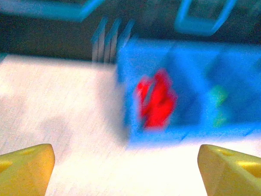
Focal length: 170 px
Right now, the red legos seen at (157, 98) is 32.9 cm from the gripper tips.
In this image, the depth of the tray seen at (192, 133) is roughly 32.2 cm.
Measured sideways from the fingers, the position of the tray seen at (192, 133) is 12.9 cm right.
